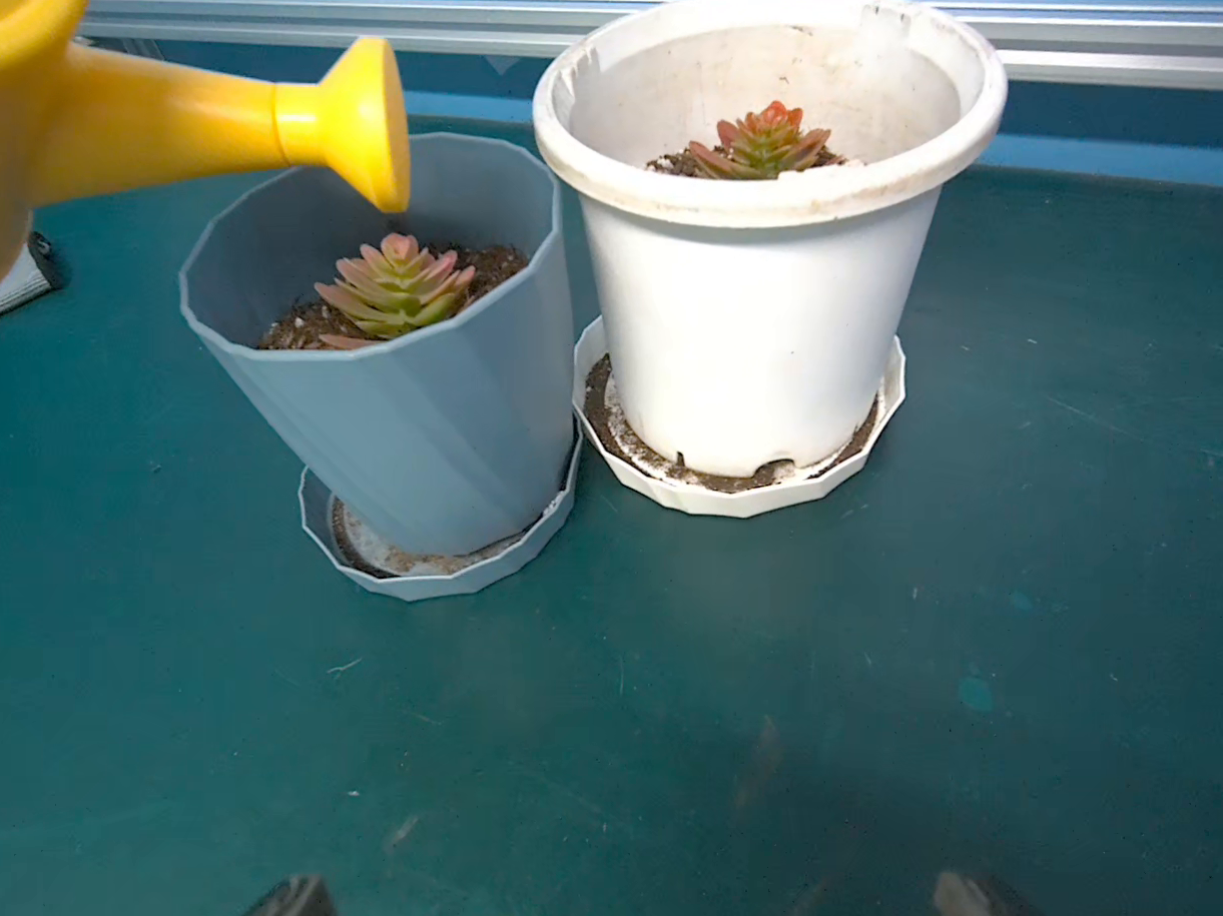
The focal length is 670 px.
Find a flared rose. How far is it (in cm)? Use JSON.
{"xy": [355, 120], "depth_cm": 18.9}
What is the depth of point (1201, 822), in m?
0.23
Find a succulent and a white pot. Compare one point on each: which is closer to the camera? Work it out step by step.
Succulent: at (398, 288), depth ≈ 27.5 cm
White pot: at (760, 318), depth ≈ 24.9 cm
Comparison: 24.9 < 27.5
Closer: white pot
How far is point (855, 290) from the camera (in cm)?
25.3
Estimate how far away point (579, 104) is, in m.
0.28
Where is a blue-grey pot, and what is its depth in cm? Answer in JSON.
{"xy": [408, 422], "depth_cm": 23.7}
